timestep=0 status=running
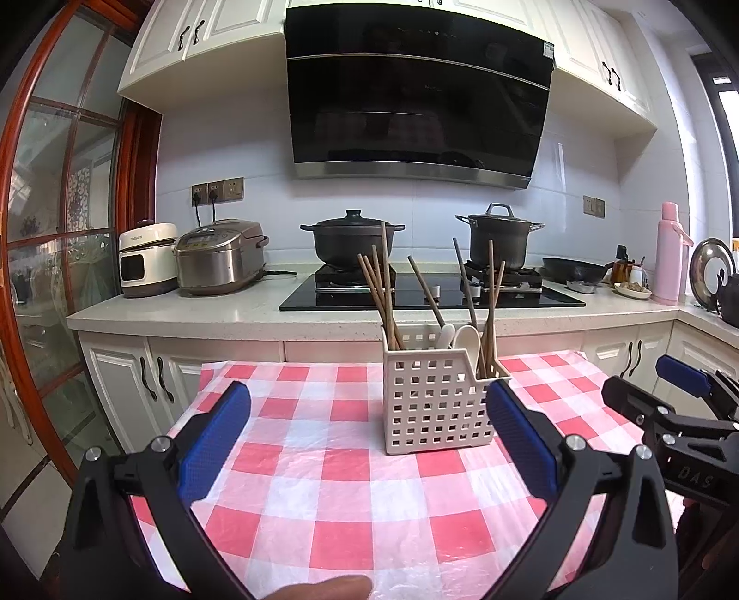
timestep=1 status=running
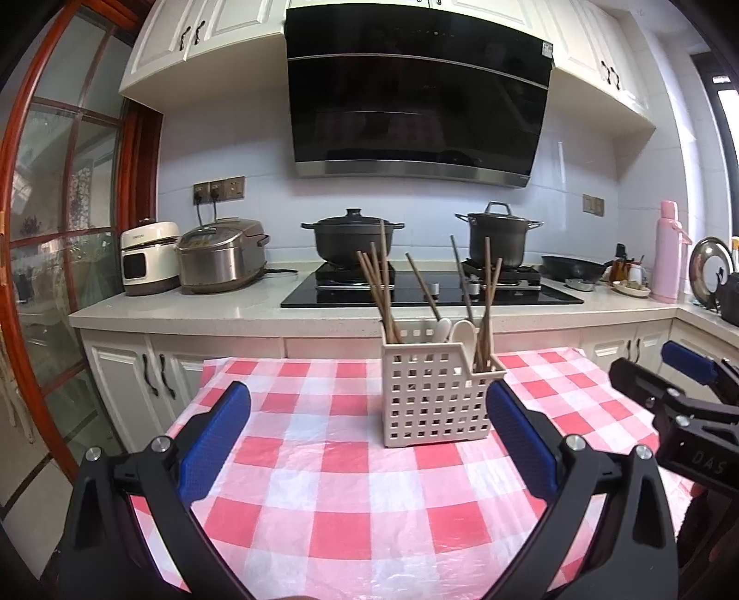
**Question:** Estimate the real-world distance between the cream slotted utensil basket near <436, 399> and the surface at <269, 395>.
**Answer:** roughly 11.2 inches

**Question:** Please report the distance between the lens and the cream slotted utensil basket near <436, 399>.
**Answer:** roughly 12.3 inches

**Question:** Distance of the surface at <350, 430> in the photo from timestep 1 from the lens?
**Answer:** roughly 14.5 inches

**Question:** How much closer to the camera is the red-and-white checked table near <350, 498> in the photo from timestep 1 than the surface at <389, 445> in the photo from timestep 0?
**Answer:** 2.5 inches

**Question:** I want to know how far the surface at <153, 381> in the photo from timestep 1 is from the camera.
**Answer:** roughly 23.6 inches

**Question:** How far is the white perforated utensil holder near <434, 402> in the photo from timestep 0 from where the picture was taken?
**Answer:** roughly 11.7 inches

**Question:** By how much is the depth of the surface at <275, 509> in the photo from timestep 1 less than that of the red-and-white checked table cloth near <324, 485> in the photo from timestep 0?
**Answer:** 1.6 inches

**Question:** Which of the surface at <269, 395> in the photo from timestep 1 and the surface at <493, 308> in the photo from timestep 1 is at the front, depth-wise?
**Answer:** the surface at <269, 395> in the photo from timestep 1

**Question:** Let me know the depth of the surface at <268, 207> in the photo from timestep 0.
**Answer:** roughly 41.2 inches

